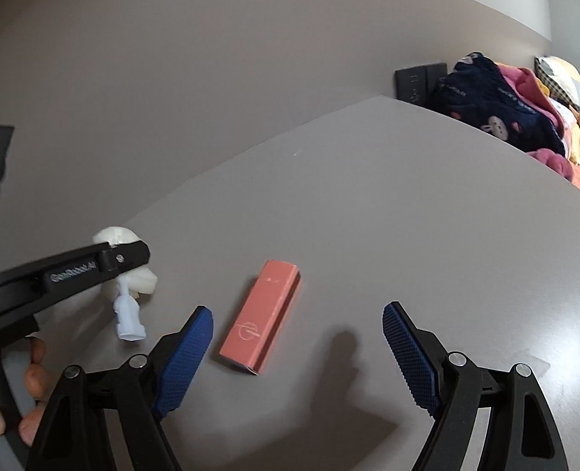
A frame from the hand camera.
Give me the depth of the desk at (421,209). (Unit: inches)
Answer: 7.1
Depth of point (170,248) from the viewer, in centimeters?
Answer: 22.3
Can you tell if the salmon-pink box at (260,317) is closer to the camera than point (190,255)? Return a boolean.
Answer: True
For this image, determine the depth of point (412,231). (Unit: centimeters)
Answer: 17.0
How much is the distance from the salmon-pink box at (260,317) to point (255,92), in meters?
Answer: 0.262
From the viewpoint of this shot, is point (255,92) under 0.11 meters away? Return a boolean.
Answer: False
